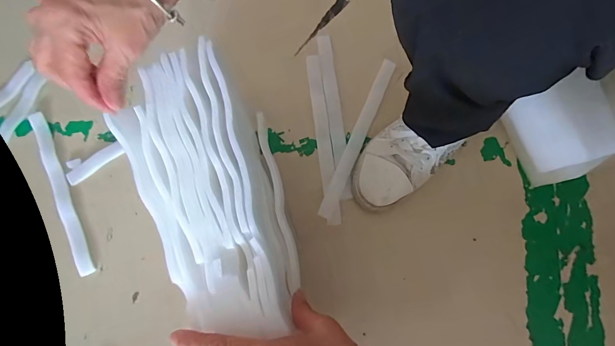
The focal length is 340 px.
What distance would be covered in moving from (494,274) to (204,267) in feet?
1.311

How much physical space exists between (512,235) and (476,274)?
0.235ft

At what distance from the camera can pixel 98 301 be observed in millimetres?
452

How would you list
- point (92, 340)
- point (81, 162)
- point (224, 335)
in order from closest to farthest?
point (224, 335)
point (92, 340)
point (81, 162)

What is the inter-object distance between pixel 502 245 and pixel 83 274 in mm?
565

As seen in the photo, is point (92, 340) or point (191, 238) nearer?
point (191, 238)

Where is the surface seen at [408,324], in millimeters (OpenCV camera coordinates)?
(137, 206, 465)

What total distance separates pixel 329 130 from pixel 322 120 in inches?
0.72

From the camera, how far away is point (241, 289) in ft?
0.830

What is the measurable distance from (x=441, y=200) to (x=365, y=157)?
0.132m

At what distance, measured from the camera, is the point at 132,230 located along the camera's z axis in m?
0.482

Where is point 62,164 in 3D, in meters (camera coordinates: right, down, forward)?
(-0.351, -0.012, 0.491)

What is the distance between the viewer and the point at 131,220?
19.05 inches

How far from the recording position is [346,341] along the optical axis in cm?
23.8

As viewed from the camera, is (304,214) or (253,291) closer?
(253,291)

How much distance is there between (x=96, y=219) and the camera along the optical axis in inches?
18.91

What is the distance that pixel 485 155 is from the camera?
49.0 cm

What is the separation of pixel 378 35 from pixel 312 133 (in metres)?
0.189

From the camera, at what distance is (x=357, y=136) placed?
0.491 m

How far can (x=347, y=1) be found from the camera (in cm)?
54.4

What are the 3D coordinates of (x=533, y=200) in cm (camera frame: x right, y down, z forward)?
(31.3, 3.8, 47.5)

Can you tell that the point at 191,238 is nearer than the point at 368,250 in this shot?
Yes

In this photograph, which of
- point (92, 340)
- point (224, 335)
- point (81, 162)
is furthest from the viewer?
point (81, 162)
